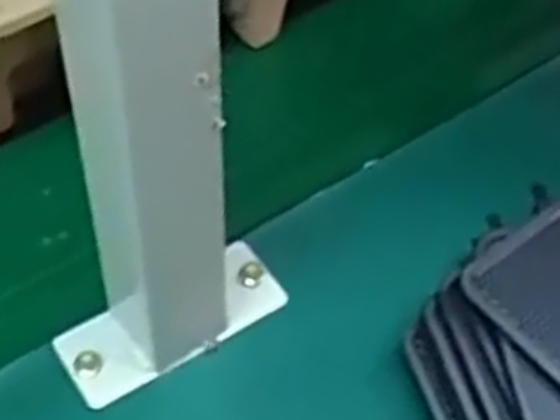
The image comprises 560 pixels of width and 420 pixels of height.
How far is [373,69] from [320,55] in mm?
32

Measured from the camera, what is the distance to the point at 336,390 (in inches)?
18.40

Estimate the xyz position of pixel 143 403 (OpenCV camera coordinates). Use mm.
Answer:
(-58, 81, 451)

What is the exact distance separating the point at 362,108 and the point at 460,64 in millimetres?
61

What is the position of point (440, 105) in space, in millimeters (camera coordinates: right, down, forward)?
(91, -61, 637)

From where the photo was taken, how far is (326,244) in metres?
0.497

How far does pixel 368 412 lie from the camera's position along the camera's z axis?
1.521 feet

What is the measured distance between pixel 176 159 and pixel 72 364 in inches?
5.32

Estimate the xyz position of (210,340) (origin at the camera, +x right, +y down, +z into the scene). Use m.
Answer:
(-0.030, 0.056, 0.461)

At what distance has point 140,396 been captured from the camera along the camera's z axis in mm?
452

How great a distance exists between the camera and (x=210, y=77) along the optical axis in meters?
0.340

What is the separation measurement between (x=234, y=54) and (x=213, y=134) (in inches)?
9.22

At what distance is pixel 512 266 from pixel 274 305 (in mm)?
102

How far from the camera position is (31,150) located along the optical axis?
53.0 centimetres

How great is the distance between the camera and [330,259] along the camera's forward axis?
1.618ft

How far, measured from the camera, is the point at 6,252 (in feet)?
1.680

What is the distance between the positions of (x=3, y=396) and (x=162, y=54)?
195 mm

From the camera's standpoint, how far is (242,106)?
60.5cm
